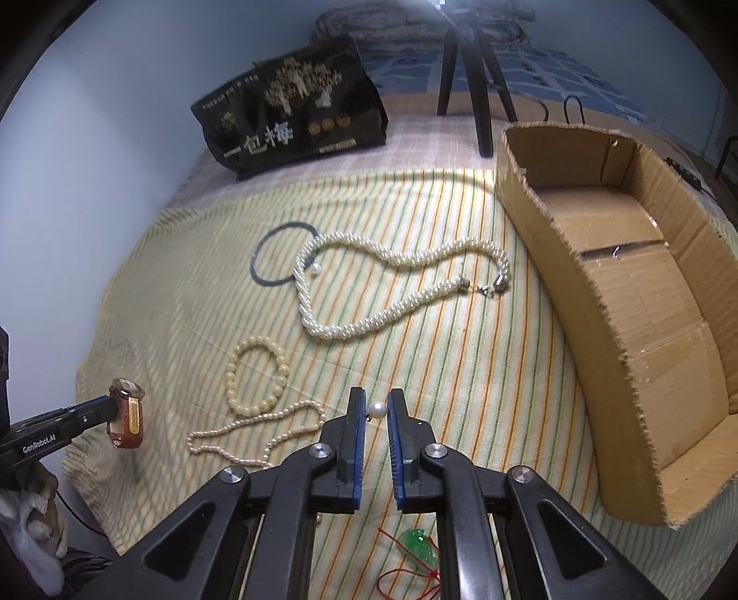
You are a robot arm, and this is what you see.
Query: What's the distance from my viewpoint to the single white pearl at (377, 410)? Use cm.
Result: 12.4 cm
Query: How far off is the surface at (228, 146) from whoever took this picture? Use cm.
Result: 29.9 cm
Query: Which is nearer in depth, the black printed bag at (290, 110) or the surface at (473, 499)?
Result: The surface at (473, 499)
Query: Say whether the surface at (224, 403) is located less than 10 cm from the camera that shot this. (Y/N)
Result: N
Query: The surface at (181, 324) vs the surface at (494, 250): is the first one farther from the camera? (Y/N)
Result: Y
Query: How far does the surface at (358, 219) lie from the point of view of this shot? Use cm.
Result: 23.6 cm
Query: Distance of the surface at (181, 324) relative to the single white pearl at (377, 410)? Use cm.
Result: 22.7 cm
Query: Depth estimate for the surface at (262, 280), please. Use cm.
Result: 23.4 cm
